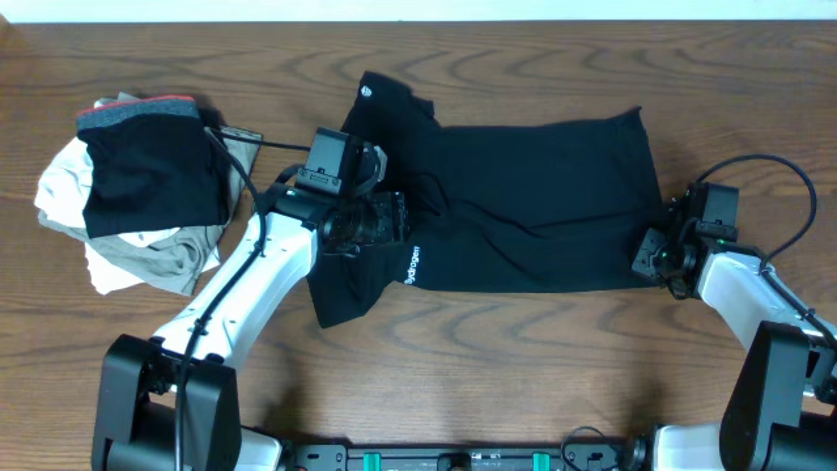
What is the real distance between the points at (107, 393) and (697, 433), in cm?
53.3
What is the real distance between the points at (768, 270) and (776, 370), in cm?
19.0
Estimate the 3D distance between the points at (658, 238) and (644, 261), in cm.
3.7
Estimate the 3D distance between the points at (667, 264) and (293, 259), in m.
0.50
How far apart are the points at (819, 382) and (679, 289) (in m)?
0.35
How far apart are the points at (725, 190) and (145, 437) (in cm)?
65.6
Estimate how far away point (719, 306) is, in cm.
60.4
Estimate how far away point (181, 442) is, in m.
0.43
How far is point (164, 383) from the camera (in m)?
0.47
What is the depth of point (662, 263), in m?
0.80
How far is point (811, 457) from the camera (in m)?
0.44
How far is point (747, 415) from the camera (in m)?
0.46
